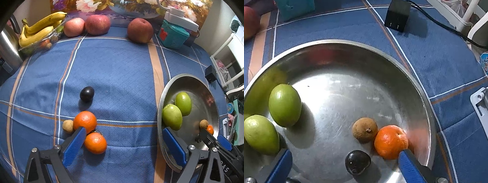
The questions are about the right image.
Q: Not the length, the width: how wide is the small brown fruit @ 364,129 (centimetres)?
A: 2.7 cm, roughly.
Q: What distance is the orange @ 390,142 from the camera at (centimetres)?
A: Roughly 13.5 cm.
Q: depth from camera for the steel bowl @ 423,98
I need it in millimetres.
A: 146 mm, roughly.
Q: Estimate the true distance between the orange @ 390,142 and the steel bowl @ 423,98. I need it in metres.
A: I get 0.061 m.
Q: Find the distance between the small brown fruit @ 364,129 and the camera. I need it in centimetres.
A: 14.7 cm.
